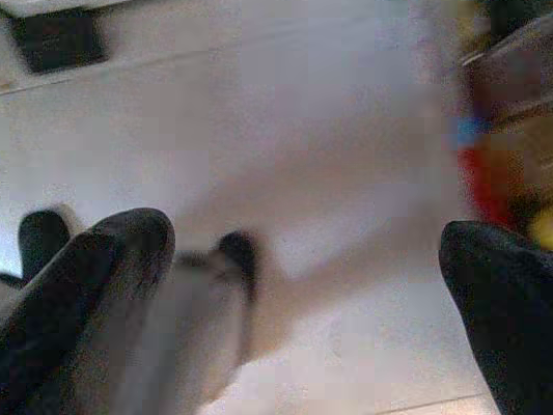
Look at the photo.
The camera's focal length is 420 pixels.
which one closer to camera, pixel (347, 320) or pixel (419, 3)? Pixel (419, 3)
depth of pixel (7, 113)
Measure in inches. 22.9 inches
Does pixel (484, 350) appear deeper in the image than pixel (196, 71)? No
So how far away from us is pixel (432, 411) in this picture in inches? 24.0 inches
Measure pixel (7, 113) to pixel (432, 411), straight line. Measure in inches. 28.8 inches
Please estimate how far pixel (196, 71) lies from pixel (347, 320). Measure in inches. 16.1 inches
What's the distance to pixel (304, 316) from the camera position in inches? 23.7 inches
